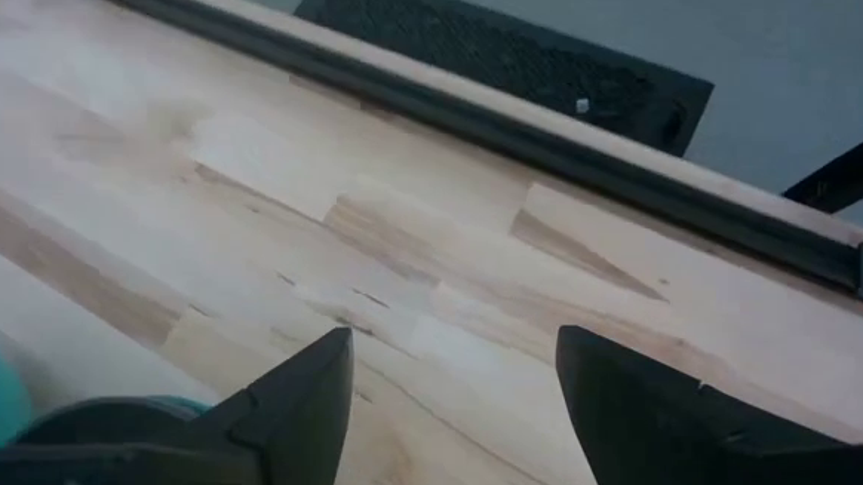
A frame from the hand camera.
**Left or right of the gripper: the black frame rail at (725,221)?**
right

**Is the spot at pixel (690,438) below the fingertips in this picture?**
yes

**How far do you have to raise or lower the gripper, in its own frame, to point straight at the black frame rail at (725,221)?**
2.3 cm down

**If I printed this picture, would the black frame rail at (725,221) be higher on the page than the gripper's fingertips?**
yes

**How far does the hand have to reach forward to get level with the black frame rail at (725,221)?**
around 18.2 cm

